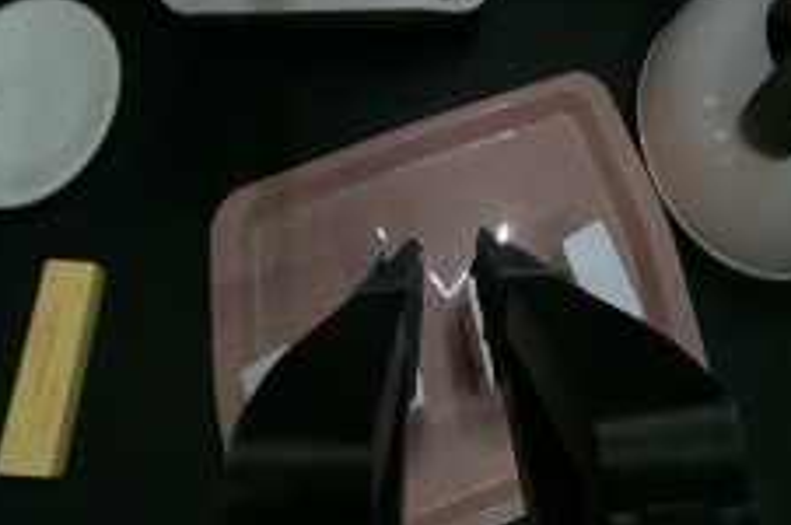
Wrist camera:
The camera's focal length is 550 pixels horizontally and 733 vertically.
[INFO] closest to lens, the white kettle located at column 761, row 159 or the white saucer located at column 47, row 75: white kettle
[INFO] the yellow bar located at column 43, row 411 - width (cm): 3.0
